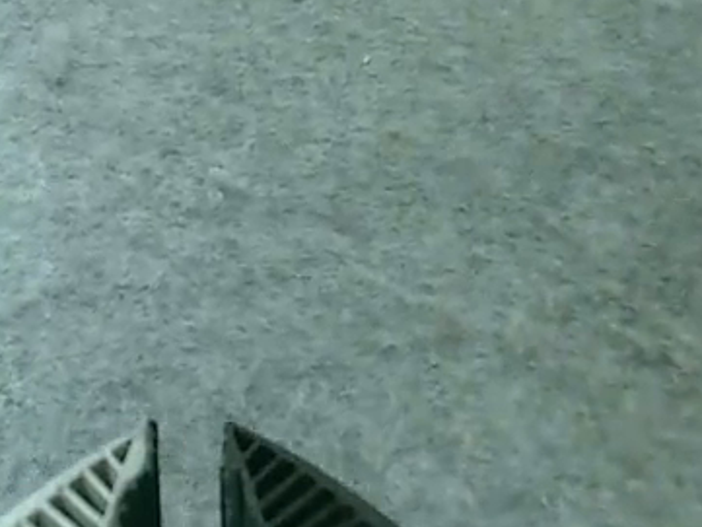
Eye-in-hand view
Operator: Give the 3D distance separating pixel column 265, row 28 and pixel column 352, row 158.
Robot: 82 millimetres
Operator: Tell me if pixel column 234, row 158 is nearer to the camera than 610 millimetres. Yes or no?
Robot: yes
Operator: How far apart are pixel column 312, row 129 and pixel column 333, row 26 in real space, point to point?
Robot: 67 millimetres
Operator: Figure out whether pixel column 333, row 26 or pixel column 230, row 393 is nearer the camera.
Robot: pixel column 230, row 393
